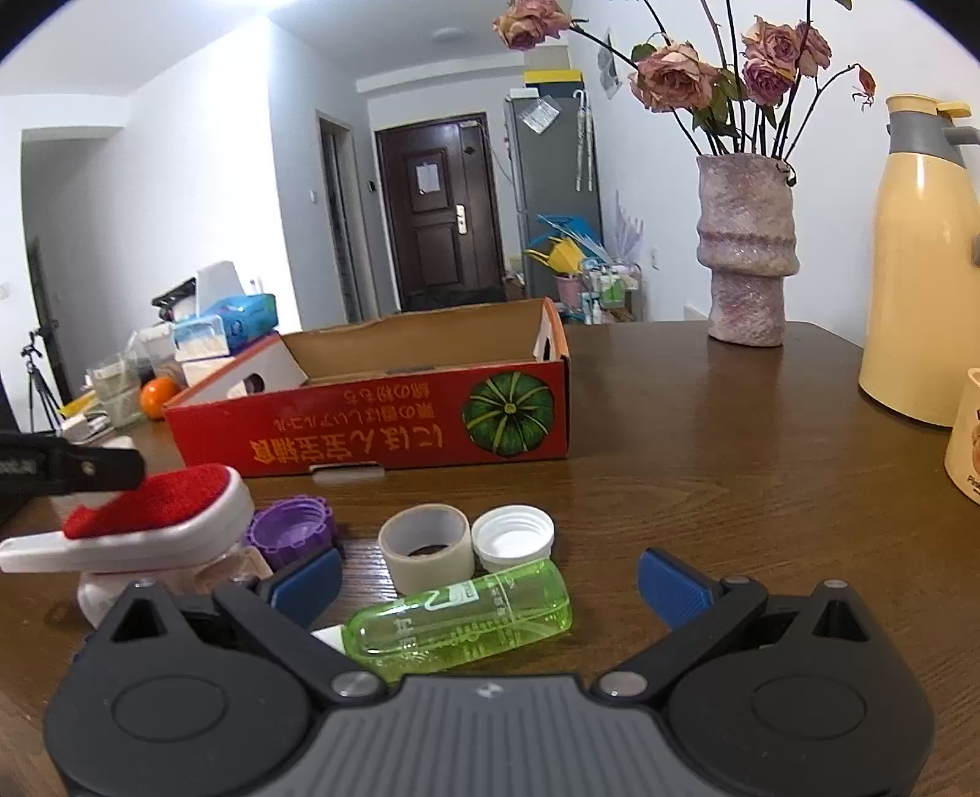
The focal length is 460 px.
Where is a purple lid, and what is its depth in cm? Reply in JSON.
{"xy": [280, 543], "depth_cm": 23.3}
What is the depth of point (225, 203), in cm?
229.8
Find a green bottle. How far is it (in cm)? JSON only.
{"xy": [488, 615], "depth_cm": 16.2}
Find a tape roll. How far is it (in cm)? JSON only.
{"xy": [423, 526], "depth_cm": 23.0}
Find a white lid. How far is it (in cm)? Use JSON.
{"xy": [508, 535], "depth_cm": 22.2}
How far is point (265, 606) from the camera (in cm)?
7.3
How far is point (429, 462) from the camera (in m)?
0.32
